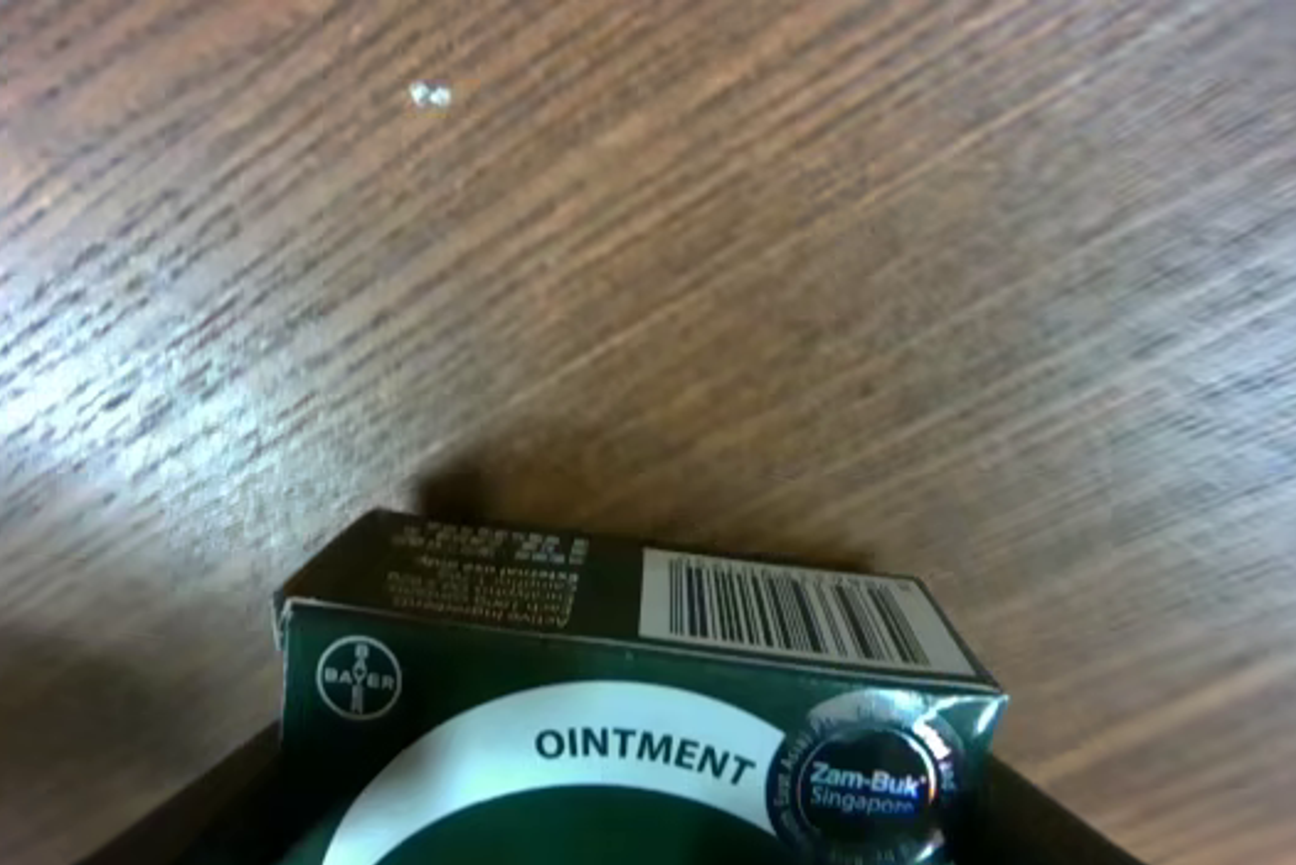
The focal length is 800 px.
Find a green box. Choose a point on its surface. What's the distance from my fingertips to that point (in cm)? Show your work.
Where the fingertips would meet: at (628, 734), depth ≈ 9.5 cm
Green box: at (592, 710), depth ≈ 6.9 cm
Forward = object depth - fingertip depth = 6.9 - 9.5 = -2.6 cm
Right of the fingertips ≈ -0.3 cm
Down from the fingertips ≈ -1.2 cm
Total distance = √(forward² + right² + down²) = √((-2.6)² + (-0.3)² + (-1.2)²) = 2.9 cm
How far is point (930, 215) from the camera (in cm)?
8.5
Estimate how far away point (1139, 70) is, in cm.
8.0
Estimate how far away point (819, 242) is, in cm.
8.7
